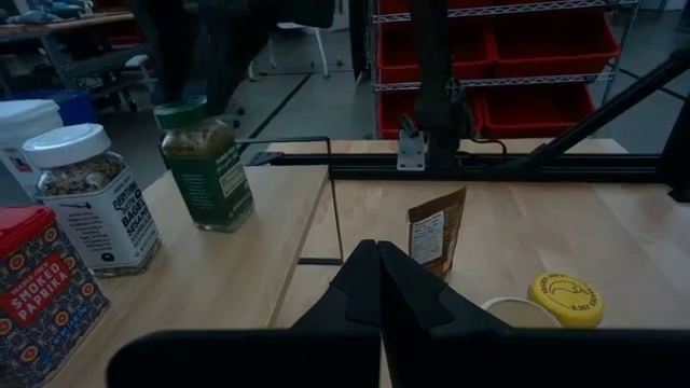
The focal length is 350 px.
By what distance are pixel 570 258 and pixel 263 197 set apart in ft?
1.273

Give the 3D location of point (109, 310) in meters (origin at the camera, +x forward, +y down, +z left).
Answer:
(0.235, 0.077, 0.162)

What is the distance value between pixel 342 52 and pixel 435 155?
4.898 meters

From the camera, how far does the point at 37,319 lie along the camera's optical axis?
0.188 m

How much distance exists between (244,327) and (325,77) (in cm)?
460.8

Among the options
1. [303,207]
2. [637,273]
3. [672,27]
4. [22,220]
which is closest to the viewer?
[22,220]

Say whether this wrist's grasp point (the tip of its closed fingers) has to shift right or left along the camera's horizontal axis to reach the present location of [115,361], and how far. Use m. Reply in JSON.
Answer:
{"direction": "left", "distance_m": 0.034}

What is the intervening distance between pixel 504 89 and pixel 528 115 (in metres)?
0.199

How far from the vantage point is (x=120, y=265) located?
0.255m

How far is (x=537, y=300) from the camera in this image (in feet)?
0.864

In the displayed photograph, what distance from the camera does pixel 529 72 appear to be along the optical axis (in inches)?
68.57

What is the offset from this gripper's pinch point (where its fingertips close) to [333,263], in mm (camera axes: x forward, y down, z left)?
(359, 70, 28)

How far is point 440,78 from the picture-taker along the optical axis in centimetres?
51.9

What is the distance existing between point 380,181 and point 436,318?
58.7 centimetres

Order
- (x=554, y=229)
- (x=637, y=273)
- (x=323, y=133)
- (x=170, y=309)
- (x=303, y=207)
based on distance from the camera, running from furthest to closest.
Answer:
(x=323, y=133)
(x=554, y=229)
(x=637, y=273)
(x=303, y=207)
(x=170, y=309)

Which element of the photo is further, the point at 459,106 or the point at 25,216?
the point at 459,106

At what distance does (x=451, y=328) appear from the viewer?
57 millimetres

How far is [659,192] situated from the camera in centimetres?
54.5

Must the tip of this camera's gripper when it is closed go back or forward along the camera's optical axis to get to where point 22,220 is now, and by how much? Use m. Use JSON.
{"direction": "forward", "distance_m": 0.078}

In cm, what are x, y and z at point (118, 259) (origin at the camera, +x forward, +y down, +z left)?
(25.2, 4.5, 16.7)

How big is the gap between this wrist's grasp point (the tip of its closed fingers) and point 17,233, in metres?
0.195

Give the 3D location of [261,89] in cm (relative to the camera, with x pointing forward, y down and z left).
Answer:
(424.1, -130.4, 104.5)

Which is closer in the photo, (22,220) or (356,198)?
(22,220)

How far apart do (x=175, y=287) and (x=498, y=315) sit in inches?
9.28

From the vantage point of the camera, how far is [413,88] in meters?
1.846

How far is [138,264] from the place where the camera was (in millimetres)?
261

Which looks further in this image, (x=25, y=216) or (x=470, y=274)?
(x=470, y=274)
